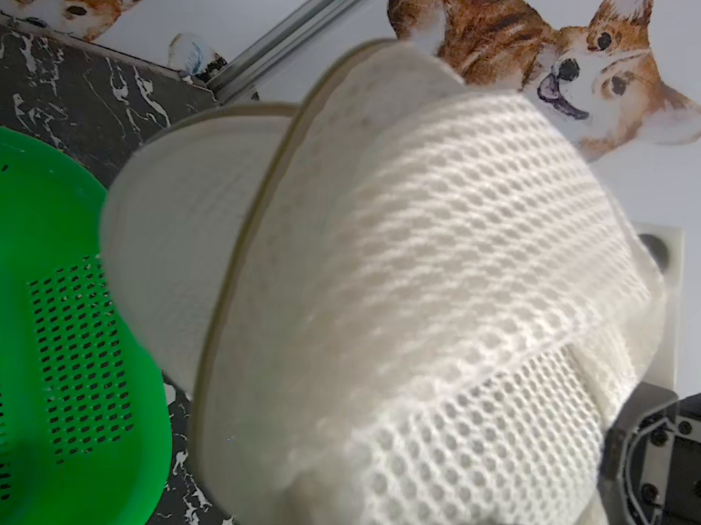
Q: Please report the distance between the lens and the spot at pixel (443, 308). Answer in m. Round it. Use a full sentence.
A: Along the camera's viewing axis, the spot at pixel (443, 308) is 0.08 m out.
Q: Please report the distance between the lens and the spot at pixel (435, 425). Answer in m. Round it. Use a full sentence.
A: Along the camera's viewing axis, the spot at pixel (435, 425) is 0.08 m out.
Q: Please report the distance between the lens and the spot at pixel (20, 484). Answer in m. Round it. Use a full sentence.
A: Along the camera's viewing axis, the spot at pixel (20, 484) is 0.37 m out.
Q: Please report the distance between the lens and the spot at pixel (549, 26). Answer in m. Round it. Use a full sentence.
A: Along the camera's viewing axis, the spot at pixel (549, 26) is 0.57 m out.
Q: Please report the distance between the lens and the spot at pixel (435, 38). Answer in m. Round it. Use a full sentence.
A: Along the camera's viewing axis, the spot at pixel (435, 38) is 0.64 m out.
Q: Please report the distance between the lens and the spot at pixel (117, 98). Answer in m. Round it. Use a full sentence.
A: Along the camera's viewing axis, the spot at pixel (117, 98) is 0.61 m out.
